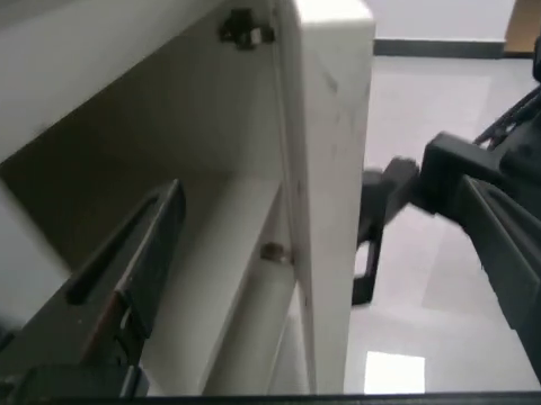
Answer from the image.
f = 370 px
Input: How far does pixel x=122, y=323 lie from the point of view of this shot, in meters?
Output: 0.082
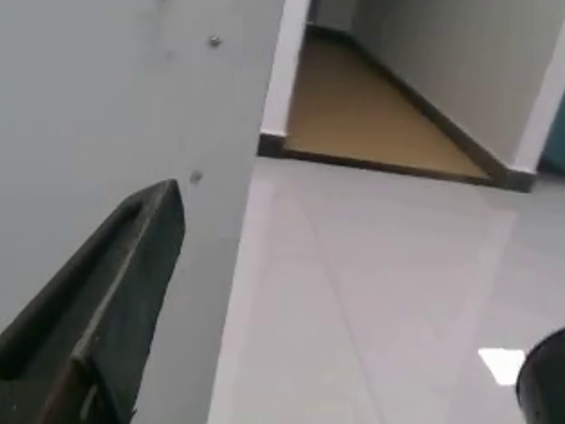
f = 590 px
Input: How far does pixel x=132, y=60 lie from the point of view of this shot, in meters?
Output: 0.418
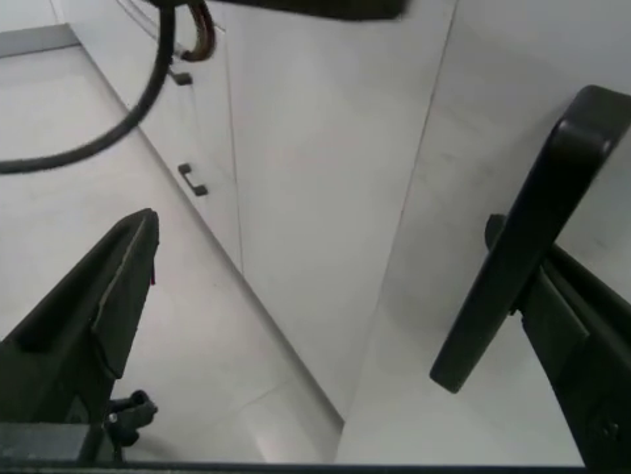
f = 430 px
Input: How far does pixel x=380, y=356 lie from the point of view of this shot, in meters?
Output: 0.438
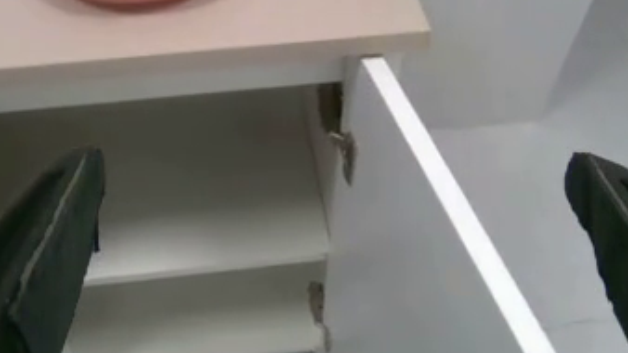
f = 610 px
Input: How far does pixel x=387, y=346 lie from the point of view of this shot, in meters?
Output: 0.587
